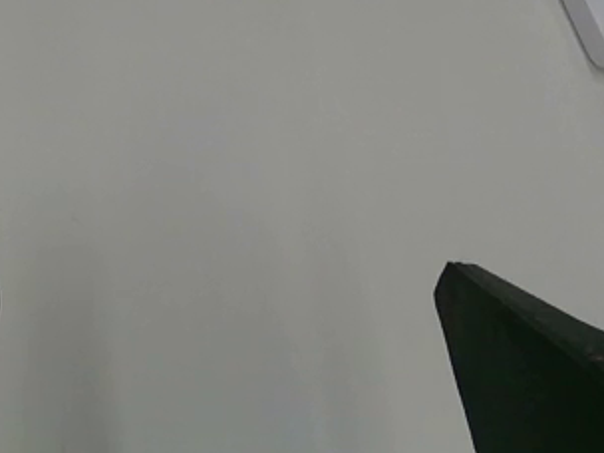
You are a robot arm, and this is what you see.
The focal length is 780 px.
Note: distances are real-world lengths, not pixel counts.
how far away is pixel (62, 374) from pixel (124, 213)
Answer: 8.5 centimeters
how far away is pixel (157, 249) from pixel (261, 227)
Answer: 5.5 centimeters
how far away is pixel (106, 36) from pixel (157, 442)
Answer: 22.1 centimeters
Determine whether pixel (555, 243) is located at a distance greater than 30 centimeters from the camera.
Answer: yes
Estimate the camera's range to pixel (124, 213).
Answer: 38.1 centimeters
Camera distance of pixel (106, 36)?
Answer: 42.2 centimeters
